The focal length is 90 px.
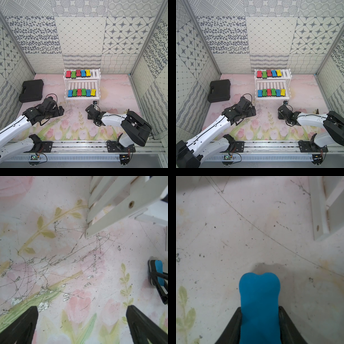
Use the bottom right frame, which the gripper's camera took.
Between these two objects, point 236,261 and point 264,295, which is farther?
point 236,261

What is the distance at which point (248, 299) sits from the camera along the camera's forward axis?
88mm

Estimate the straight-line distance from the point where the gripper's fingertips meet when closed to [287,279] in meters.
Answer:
0.042

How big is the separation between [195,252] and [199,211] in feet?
0.197

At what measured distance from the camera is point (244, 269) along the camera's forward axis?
0.115 metres

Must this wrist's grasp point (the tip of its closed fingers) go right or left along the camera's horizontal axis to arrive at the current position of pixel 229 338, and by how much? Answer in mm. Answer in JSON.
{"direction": "left", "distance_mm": 19}

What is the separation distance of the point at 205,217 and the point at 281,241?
0.380 feet

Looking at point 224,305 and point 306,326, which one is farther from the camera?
point 224,305

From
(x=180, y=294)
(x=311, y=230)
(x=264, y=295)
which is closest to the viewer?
(x=264, y=295)

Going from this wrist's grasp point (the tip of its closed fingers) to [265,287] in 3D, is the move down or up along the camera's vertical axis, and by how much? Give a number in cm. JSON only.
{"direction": "up", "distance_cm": 2.6}

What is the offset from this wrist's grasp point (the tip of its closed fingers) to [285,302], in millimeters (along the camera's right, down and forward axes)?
(27, -8, 4)

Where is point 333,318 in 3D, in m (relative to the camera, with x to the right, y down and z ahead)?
(0.070, 0.052, 0.091)

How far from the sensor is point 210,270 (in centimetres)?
12.4

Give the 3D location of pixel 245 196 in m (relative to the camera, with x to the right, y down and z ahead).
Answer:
(-0.021, -0.082, 0.129)

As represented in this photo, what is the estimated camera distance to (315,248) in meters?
0.103

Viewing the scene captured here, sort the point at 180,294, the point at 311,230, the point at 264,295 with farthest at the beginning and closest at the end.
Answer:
the point at 180,294 > the point at 311,230 > the point at 264,295

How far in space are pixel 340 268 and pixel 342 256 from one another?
1.2 centimetres

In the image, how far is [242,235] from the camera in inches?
4.80

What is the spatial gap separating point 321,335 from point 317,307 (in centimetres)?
2.4

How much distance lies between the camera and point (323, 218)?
0.281 feet

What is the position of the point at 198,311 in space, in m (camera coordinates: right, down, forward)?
(-0.078, 0.061, 0.120)

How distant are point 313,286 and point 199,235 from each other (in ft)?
0.524

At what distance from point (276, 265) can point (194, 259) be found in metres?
0.114

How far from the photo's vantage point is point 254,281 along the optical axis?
9.0 centimetres

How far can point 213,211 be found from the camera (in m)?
0.136

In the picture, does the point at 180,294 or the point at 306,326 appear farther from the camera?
the point at 180,294

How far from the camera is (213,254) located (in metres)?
0.126
